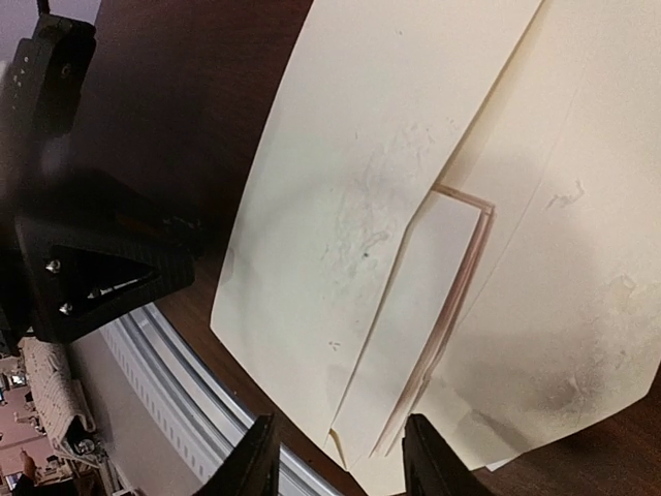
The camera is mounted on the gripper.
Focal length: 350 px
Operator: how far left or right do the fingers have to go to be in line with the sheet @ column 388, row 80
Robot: 1.7 cm to the right.
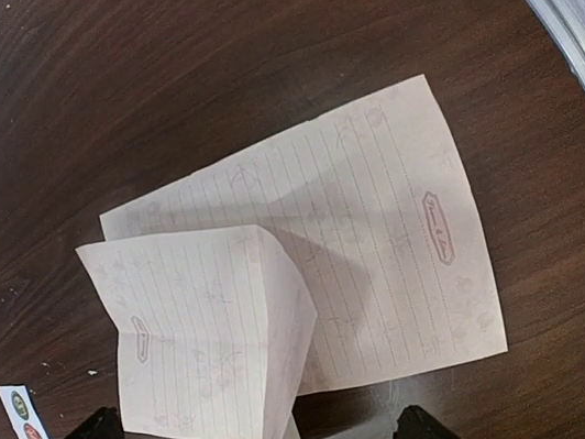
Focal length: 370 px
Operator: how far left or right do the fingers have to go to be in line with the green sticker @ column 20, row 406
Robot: 23.8 cm to the left.
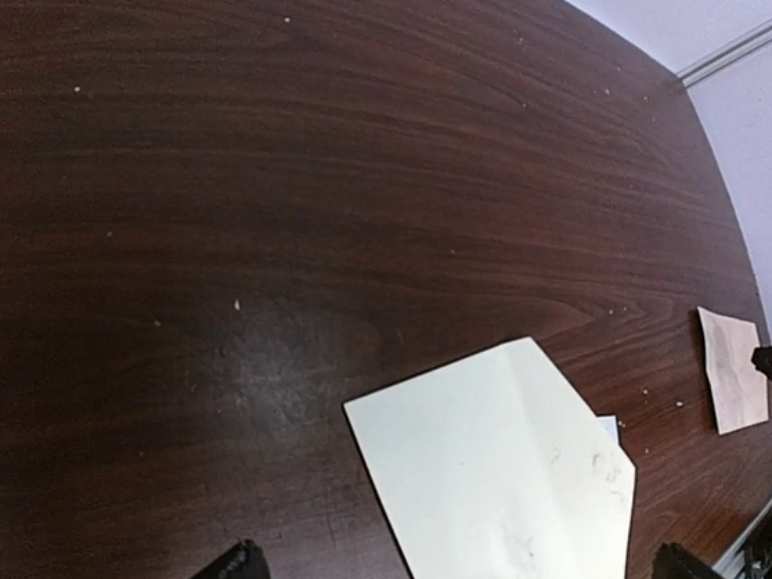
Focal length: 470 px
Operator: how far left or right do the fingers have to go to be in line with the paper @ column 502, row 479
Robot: 2.5 cm to the right.
